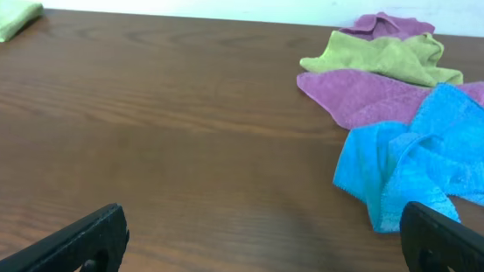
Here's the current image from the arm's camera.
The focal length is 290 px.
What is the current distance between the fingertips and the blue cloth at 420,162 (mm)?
262 mm
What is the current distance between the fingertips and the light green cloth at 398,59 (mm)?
424 mm
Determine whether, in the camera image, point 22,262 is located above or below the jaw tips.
below
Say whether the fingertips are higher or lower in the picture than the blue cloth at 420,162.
lower
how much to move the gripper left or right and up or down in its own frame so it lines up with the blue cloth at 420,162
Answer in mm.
168 mm right; 91 mm down
